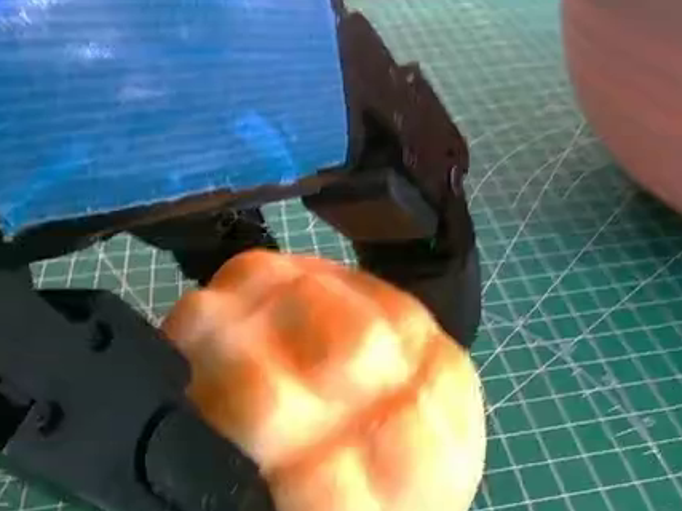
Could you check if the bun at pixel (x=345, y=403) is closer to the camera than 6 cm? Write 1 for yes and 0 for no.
0
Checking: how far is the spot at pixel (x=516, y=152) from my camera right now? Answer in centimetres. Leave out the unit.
26.9
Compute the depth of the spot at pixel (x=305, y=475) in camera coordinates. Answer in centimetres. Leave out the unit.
10.5
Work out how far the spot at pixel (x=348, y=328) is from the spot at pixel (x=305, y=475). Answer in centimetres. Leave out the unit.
2.6
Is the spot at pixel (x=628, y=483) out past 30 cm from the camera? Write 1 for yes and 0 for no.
0
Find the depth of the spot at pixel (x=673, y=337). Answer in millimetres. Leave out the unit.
189
